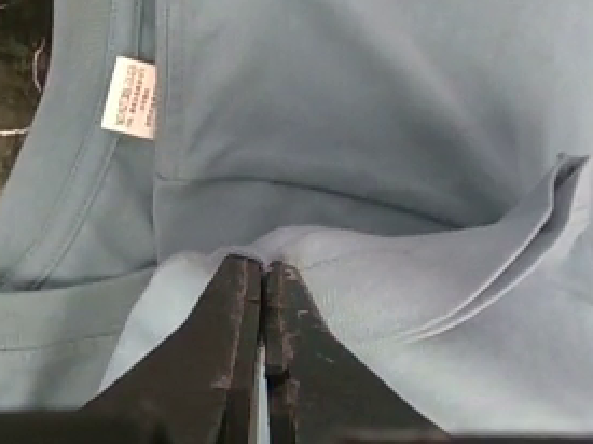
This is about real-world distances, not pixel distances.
The distance from the spot at pixel [210, 328] to the spot at pixel [419, 190] is 21 cm.
Between the spot at pixel [216, 335] and the spot at pixel [419, 190], the nearer to the camera turns out to be the spot at pixel [216, 335].
The distance from the camera to the spot at pixel [425, 95] is 30 cm.
